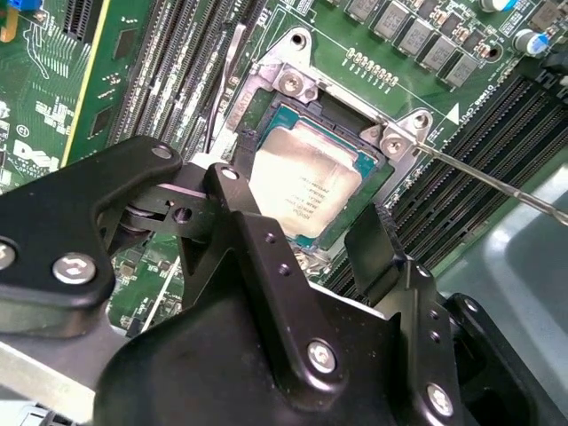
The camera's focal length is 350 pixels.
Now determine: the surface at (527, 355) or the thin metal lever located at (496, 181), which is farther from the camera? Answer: The surface at (527, 355) is farther.
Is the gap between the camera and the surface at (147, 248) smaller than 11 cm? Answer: no
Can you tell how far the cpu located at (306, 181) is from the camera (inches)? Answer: That's 5.7 in.
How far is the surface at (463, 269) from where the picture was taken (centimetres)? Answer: 16.8 cm, roughly.
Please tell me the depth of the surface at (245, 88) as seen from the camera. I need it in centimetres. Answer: Its depth is about 13.2 cm.
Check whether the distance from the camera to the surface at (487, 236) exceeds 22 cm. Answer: no
